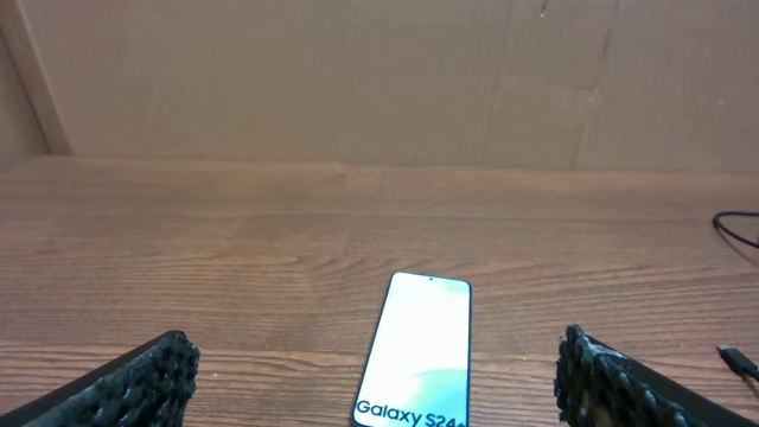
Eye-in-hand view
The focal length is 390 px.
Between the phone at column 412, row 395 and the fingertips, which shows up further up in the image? The fingertips are further up in the image.
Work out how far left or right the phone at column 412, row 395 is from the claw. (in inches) For the phone at column 412, row 395: 0.9 in to the right.
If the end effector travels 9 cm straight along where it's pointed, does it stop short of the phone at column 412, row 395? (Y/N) Y
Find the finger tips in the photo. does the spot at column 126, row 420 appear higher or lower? The spot at column 126, row 420 is lower in the photo.
